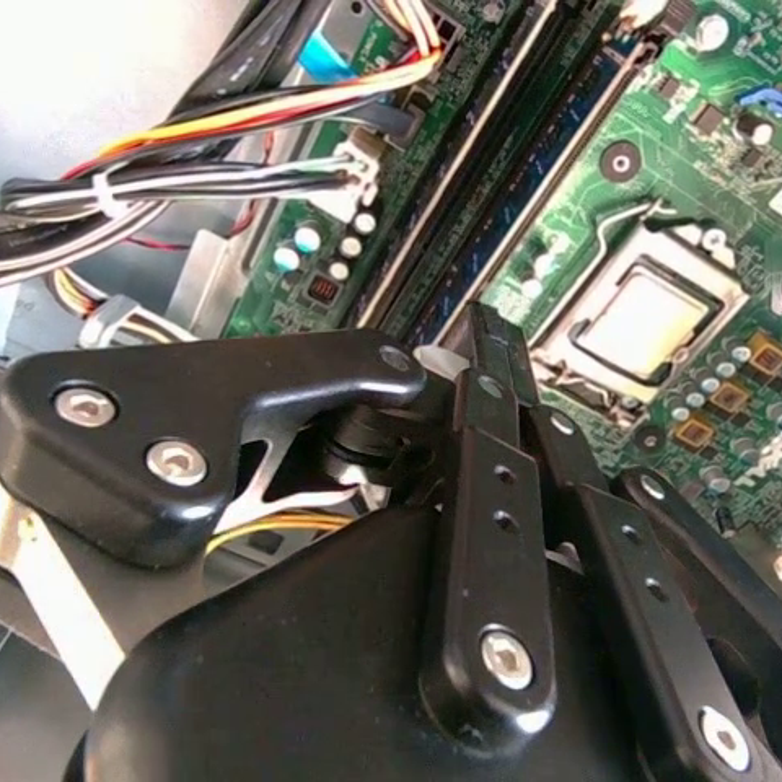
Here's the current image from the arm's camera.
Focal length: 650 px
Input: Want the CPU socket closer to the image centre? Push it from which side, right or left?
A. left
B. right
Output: B.
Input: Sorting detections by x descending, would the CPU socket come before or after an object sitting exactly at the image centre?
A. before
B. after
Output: A.
